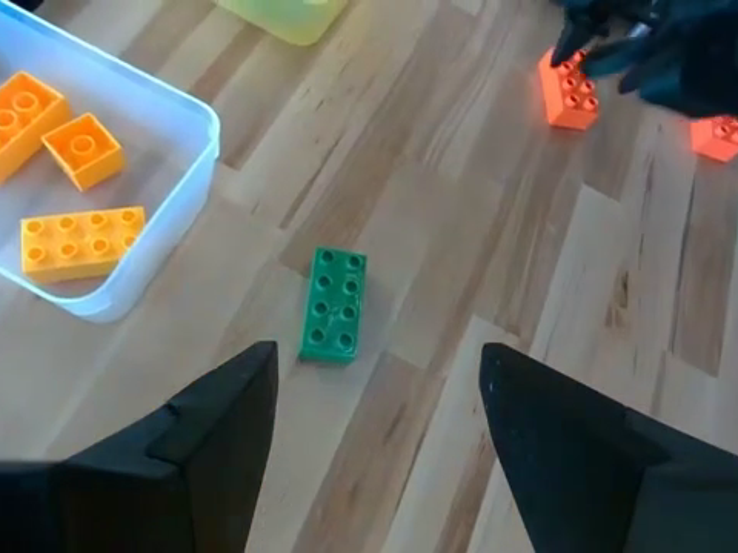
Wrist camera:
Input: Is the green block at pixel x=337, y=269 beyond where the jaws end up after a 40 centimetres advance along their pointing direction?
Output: nope
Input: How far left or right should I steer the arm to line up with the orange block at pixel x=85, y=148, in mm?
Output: 164 millimetres left
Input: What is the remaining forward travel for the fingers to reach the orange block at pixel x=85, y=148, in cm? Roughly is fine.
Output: ~21 centimetres
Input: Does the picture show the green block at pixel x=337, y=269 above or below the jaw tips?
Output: above
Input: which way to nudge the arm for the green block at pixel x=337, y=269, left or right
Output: left
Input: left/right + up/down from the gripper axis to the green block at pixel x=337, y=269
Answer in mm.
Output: 14 millimetres left, then 39 millimetres down
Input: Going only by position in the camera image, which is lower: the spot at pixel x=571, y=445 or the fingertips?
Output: the spot at pixel x=571, y=445
